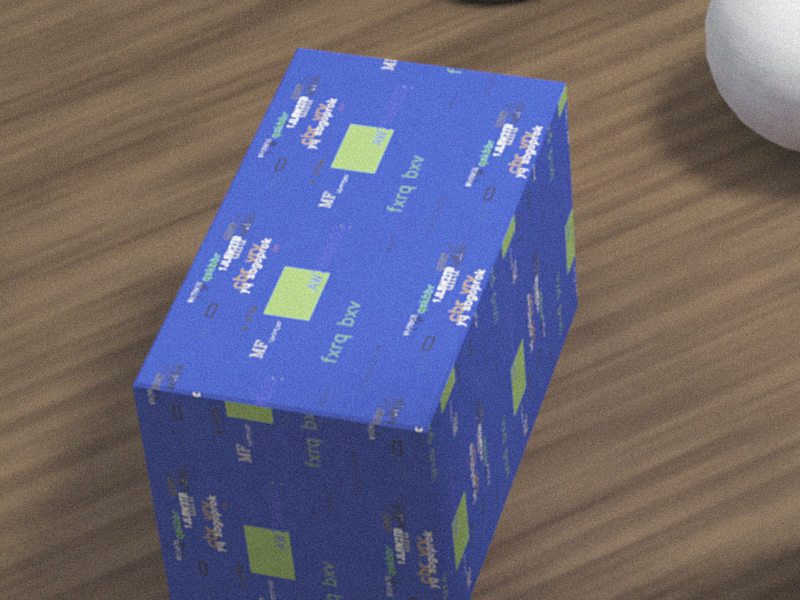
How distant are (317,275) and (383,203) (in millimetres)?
29

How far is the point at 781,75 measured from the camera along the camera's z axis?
2.992ft

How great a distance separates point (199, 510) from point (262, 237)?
0.067m

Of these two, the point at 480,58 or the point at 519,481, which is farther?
the point at 480,58

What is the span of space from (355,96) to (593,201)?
0.107 metres

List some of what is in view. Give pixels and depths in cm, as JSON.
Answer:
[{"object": "box", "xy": [363, 336], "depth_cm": 79.8}]

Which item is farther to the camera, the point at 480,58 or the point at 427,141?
the point at 480,58

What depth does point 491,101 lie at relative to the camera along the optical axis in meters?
0.857

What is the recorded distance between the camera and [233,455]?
0.800m

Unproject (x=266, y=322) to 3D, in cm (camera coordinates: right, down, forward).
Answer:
(-3.1, 0.5, 80.4)

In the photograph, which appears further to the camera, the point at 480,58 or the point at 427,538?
the point at 480,58

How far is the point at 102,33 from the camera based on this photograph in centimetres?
101.4

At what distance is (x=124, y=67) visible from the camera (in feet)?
3.287

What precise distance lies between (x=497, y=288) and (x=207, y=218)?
15.2 centimetres

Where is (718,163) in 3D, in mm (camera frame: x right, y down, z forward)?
(88, -38, 952)

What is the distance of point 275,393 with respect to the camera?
2.581 ft

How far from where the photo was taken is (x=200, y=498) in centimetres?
81.4

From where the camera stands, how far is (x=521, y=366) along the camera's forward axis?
33.79 inches
